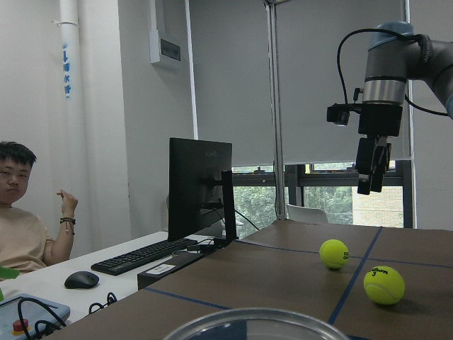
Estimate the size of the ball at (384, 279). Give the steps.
Real span ~ 6.6 cm
Edge pixels: (384, 266), (384, 304)
Apparent span = 304 - 266 = 38 px
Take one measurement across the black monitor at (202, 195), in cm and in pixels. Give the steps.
Real span ~ 31.5 cm
Edge pixels: (202, 140), (202, 229)
Apparent span = 229 - 140 = 89 px
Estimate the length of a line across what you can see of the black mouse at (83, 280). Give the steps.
Real span ~ 9.9 cm
Edge pixels: (66, 280), (98, 280)
Apparent span = 98 - 66 = 32 px
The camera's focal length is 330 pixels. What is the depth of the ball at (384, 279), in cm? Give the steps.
Depth = focal length * real span / apparent span = 330 * 6.6 / 38 = 57.3 cm
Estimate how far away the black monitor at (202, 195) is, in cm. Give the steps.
Depth = focal length * real span / apparent span = 330 * 31.5 / 89 = 116.8 cm
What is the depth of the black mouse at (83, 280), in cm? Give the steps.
Depth = focal length * real span / apparent span = 330 * 9.9 / 32 = 102.1 cm
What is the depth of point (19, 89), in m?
2.21
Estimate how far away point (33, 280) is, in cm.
109.7
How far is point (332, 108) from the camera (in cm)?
66.8
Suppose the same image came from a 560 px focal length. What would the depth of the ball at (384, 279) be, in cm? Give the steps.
Depth = focal length * real span / apparent span = 560 * 6.6 / 38 = 97.3 cm
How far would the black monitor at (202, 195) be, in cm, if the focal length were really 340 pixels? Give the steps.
Depth = focal length * real span / apparent span = 340 * 31.5 / 89 = 120.3 cm
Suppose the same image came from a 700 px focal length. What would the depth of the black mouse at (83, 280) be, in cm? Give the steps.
Depth = focal length * real span / apparent span = 700 * 9.9 / 32 = 216.6 cm
